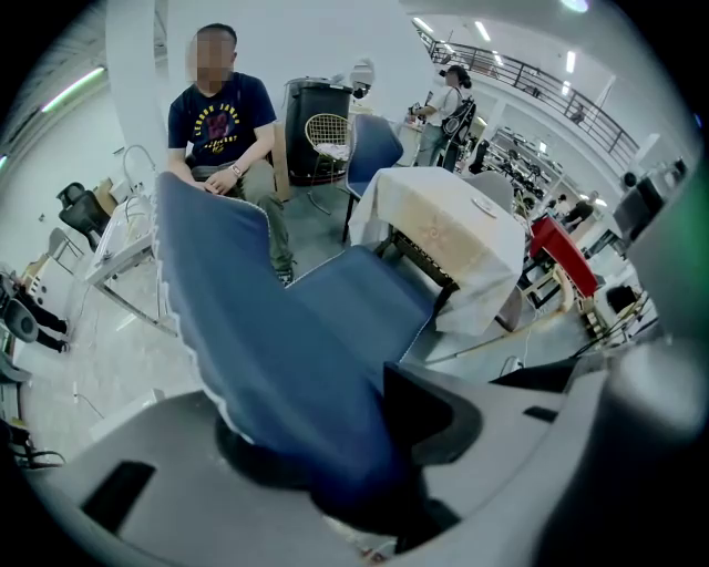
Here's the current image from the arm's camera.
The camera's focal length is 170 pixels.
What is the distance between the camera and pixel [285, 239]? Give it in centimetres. About 76.8cm
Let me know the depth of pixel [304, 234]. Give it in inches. About 48.1in
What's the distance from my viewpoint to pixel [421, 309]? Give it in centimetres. About 52.4cm
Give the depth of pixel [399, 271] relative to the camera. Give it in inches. About 46.5in
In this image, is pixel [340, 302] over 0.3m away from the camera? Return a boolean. True
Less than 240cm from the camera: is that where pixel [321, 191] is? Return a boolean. True
